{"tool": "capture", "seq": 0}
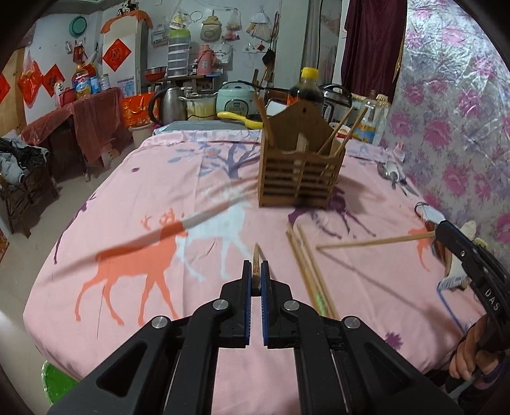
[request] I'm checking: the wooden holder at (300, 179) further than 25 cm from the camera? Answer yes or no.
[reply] Yes
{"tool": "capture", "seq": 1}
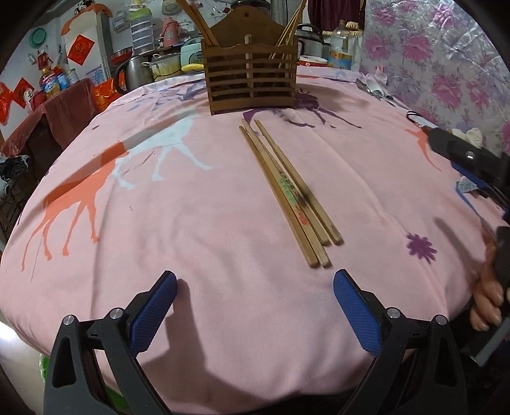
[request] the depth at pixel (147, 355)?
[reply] 8.2 cm
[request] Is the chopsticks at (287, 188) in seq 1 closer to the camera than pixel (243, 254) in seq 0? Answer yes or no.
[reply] Yes
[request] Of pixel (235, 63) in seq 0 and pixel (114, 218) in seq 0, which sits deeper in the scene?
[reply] Pixel (235, 63) in seq 0
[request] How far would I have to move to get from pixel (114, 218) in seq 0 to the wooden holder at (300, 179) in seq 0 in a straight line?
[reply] 36.3 cm
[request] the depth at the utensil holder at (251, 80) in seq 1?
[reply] 25.0 cm
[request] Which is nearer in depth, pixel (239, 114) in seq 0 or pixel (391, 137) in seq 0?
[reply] Pixel (391, 137) in seq 0
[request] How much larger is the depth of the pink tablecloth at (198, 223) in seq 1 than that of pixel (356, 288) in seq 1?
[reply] 5.9 cm
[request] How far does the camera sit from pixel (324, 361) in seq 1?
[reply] 8.1 cm
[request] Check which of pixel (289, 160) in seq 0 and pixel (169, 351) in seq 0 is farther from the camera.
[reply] Pixel (289, 160) in seq 0
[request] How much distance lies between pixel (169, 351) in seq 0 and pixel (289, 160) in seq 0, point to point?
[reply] 31.8 cm
